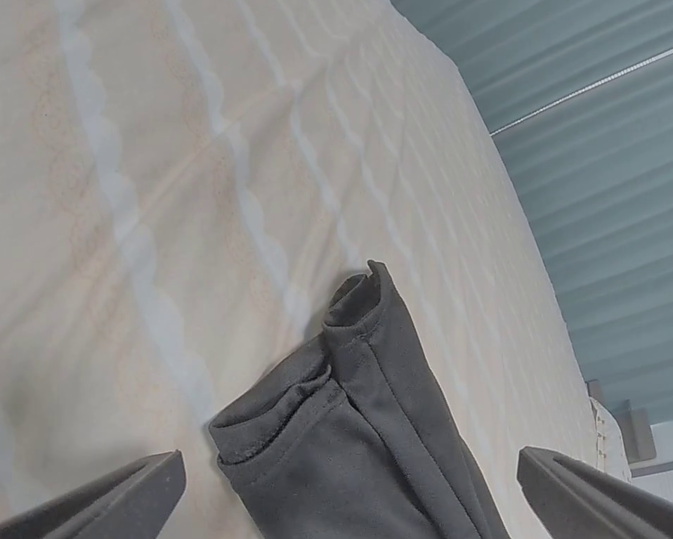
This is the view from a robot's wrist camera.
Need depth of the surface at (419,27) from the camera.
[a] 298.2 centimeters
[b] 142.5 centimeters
[b] 142.5 centimeters
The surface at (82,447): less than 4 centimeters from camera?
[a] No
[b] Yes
[a] No
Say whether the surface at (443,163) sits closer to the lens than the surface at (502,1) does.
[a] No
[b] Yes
[b] Yes
